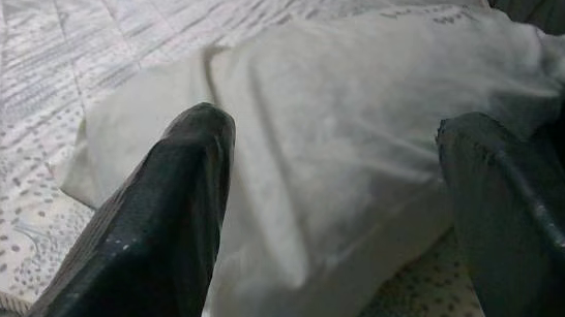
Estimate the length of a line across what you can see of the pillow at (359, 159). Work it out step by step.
Real size ≈ 26.3 cm
Endpoints: (257, 37), (430, 245)
Size in pixels = √((430 − 257)² + (245 − 37)²) = 271 px
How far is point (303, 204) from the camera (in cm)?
26.1
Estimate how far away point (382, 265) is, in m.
0.288
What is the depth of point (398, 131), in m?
0.337
